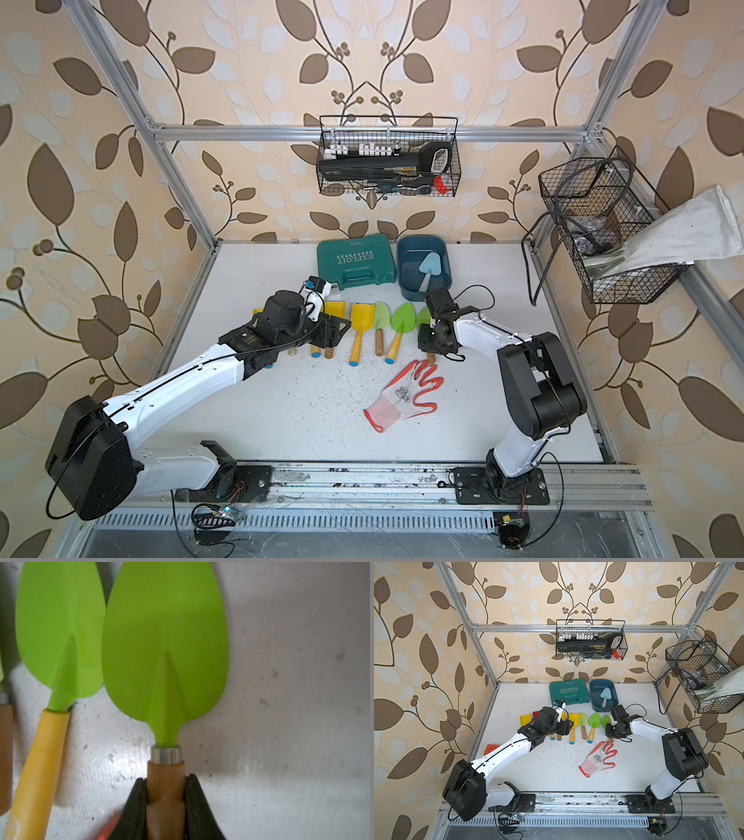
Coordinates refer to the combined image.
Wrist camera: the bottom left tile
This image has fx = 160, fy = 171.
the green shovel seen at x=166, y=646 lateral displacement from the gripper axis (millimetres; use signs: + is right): +1
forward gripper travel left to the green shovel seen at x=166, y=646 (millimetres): 28
